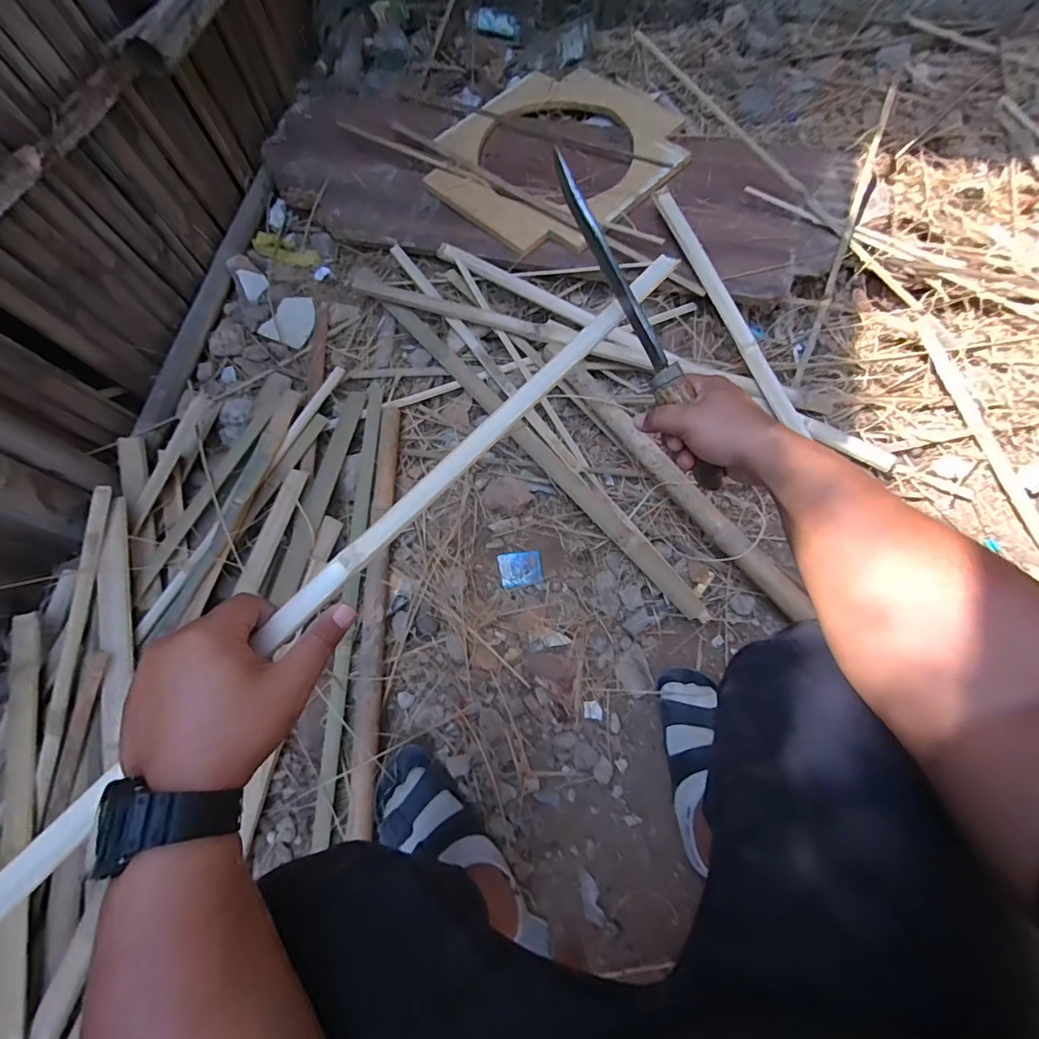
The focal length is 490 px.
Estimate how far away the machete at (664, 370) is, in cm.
44.0
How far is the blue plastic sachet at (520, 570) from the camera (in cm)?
84.8
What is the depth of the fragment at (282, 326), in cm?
98.1
